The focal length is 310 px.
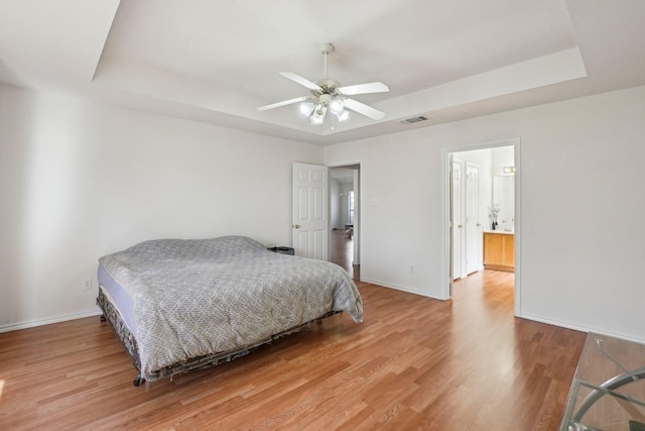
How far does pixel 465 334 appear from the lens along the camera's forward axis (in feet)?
9.91

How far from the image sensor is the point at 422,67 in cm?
308

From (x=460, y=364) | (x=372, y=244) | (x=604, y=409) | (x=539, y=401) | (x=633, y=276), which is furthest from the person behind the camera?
(x=372, y=244)

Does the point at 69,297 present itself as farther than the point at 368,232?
No

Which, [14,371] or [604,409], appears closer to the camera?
[604,409]

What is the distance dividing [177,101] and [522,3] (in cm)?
322

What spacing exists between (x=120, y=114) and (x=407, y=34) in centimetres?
324

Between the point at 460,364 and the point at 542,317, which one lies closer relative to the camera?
the point at 460,364

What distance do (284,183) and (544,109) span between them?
360 centimetres

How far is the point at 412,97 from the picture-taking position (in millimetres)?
3777

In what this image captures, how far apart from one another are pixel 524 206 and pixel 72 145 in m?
5.04

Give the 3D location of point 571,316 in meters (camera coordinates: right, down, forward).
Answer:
(2.61, 1.06, 3.21)

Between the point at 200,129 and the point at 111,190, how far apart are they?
1.32 metres

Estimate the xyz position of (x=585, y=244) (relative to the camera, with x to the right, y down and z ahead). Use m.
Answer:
(2.68, 0.30, 3.13)

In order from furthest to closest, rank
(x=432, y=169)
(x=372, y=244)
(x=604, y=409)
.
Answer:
(x=372, y=244) > (x=432, y=169) > (x=604, y=409)

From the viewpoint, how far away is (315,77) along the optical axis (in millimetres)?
3273

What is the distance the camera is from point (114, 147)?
353cm

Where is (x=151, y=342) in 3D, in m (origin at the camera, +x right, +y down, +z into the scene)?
(-1.07, 0.80, 1.92)

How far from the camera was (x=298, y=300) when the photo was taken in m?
2.72

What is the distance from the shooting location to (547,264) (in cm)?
336

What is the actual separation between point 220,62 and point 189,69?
1.28 feet

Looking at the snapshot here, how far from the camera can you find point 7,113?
300 centimetres

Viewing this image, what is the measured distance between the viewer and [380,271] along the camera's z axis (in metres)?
4.95
